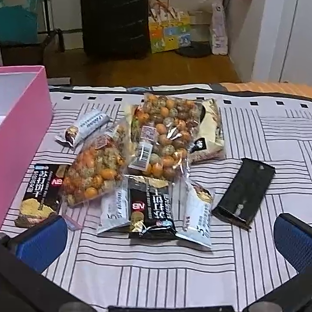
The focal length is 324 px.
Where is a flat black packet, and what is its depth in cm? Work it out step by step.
Position in the image: (244, 193)
Endpoints: (229, 184), (262, 201)
Span in the image = sqrt((262 - 229)^2 + (201 - 184)^2) = 37 px
Physical span: about 5.1 cm
Depth = focal length * physical span / span in the image = 324 * 5.1 / 37 = 44.7 cm
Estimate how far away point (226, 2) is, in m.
1.760
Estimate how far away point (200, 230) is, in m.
0.369
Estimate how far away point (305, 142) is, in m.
0.533
